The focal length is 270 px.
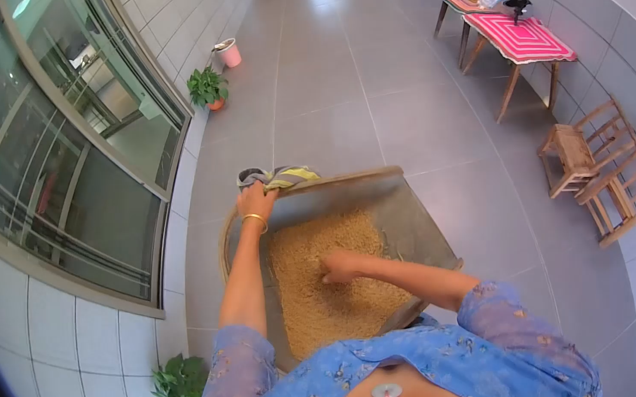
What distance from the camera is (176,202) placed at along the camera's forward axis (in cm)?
184.3

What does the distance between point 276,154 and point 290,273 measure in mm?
1447

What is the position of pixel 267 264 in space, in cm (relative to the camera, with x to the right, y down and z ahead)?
(-13.7, 17.7, 68.6)

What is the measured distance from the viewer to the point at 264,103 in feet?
7.751

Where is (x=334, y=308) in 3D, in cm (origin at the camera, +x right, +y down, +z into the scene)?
(3.4, 27.8, 62.6)

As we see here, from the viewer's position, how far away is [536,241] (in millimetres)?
1191

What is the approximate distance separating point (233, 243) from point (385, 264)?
357mm

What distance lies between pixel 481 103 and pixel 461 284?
6.288 feet

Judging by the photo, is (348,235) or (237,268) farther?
(348,235)

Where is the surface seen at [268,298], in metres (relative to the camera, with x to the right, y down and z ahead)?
(-0.133, 0.256, 0.640)

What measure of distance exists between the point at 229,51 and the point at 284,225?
2.979 meters

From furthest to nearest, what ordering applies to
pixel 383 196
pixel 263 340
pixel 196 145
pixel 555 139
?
pixel 196 145 > pixel 555 139 > pixel 383 196 > pixel 263 340

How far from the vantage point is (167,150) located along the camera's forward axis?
207.6cm

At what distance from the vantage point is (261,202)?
56.8 centimetres

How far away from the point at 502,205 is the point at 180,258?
7.319 feet

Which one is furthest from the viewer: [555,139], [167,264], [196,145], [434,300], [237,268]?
[196,145]

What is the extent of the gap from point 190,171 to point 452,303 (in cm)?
220.7

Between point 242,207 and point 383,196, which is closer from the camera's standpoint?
point 242,207

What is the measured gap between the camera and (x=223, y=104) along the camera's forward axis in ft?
8.103

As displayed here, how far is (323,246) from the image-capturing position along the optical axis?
0.712 meters

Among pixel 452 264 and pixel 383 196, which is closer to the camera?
pixel 452 264

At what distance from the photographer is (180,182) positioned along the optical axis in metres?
1.948

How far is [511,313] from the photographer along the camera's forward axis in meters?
0.225
